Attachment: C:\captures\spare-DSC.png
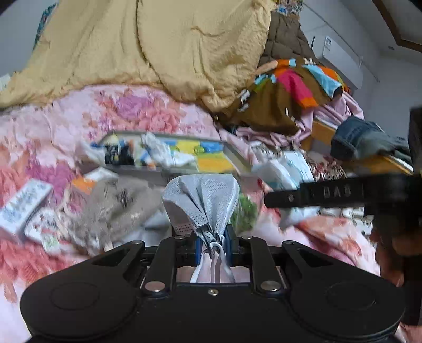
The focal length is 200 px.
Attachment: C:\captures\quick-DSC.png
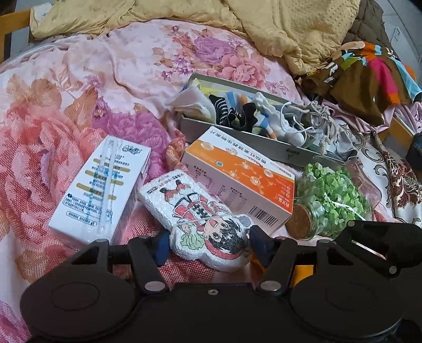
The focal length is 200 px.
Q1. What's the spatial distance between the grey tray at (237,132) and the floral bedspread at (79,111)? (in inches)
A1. 8 inches

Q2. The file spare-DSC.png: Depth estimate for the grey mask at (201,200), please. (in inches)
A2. 6 inches

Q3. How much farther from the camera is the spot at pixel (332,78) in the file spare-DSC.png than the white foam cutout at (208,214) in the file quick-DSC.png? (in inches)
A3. 17 inches

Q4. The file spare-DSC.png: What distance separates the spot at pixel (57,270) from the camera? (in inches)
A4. 5 inches

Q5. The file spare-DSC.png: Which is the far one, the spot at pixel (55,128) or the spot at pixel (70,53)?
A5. The spot at pixel (70,53)

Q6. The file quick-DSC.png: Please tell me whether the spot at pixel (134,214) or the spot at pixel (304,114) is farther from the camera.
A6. The spot at pixel (304,114)

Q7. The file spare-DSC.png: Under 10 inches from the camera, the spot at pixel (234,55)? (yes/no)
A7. No

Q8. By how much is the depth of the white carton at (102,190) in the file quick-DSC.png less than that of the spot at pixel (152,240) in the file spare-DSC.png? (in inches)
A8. 3 inches

